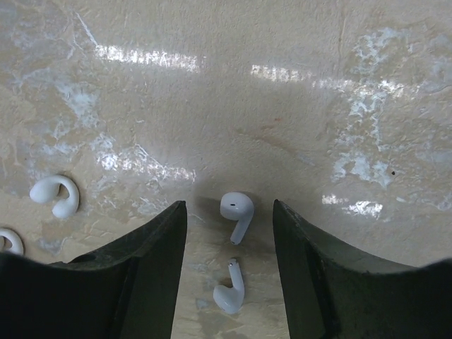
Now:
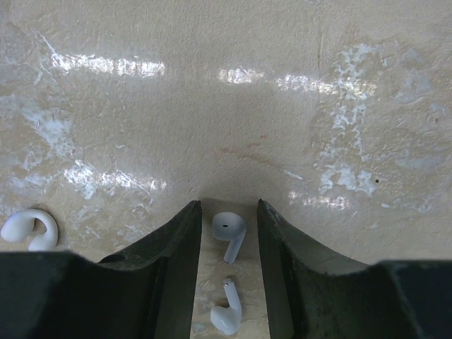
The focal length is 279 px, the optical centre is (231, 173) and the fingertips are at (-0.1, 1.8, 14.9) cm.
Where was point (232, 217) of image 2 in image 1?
[241, 198]
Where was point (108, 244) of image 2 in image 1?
[123, 214]
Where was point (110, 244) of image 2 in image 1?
[125, 214]
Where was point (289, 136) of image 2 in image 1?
[303, 121]
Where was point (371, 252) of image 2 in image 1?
[383, 247]
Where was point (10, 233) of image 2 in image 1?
[38, 195]
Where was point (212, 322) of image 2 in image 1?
[215, 300]
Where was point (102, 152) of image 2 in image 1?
[123, 125]
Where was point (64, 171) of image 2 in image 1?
[88, 141]
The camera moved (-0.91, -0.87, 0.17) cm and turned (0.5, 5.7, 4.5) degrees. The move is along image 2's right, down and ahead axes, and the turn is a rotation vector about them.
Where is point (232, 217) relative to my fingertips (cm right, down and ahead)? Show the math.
Match in image 1: (241, 198)
Lens distortion: small
Without the rotation = (241, 198) rotated by (-0.5, -5.7, -4.5) degrees = (215, 201)
Parallax in x = 215 - 232 = -17 px
Pixels from centre = 215 - 231 = -16 px
Depth = (focal length × move right - pixels from centre × move ahead) / parallax = (279 × (-0.91) - (-16) × 0.17) / (-17) = (-253.89 - (-2.72)) / (-17) = -251.17 / (-17) = 14.8 cm
Right of the camera = (x - centre x) × depth / focal length = (232 - 231) × 14.8 / 279 = 0.1 cm
Down from the camera = (y - centre y) × depth / focal length = (217 - 173) × 14.8 / 279 = 2.3 cm
Offset = (right, down, depth) - fingertips = (0.1, 2.3, 14.8) - (-0.1, 1.8, 14.9) = (0.2, 0.5, -0.1) cm
Would the fingertips close on that exact spot? yes
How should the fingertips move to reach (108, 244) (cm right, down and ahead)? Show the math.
Match in image 1: (123, 214)
Lens distortion: small
Without the rotation = (123, 214) rotated by (-0.5, -5.7, -4.5) degrees = (93, 228)
Parallax in y = 228 - 244 = -16 px
Pixels from centre = 228 - 173 = 55 px
Depth = (focal length × move down - pixels from centre × move ahead) / parallax = (279 × (-0.87) - 55 × 0.17) / (-16) = (-242.73 - 9.35) / (-16) = -252.08 / (-16) = 15.8 cm
Right of the camera = (x - centre x) × depth / focal length = (108 - 231) × 15.8 / 279 = -7.0 cm
Down from the camera = (y - centre y) × depth / focal length = (244 - 173) × 15.8 / 279 = 4.0 cm
Offset = (right, down, depth) - fingertips = (-7.0, 4.0, 15.8) - (-0.1, 1.8, 14.9) = (-6.9, 2.2, 0.9) cm
Would the fingertips close on that exact spot? no
